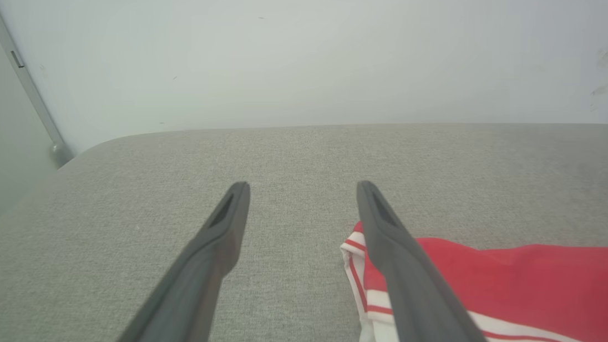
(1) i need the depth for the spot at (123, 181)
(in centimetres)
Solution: 34
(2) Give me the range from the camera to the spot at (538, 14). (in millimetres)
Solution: 550
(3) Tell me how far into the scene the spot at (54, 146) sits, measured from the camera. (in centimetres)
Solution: 69
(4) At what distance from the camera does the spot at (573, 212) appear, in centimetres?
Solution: 26
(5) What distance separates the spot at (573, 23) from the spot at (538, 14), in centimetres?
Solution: 10
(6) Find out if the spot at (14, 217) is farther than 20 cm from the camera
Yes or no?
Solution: yes
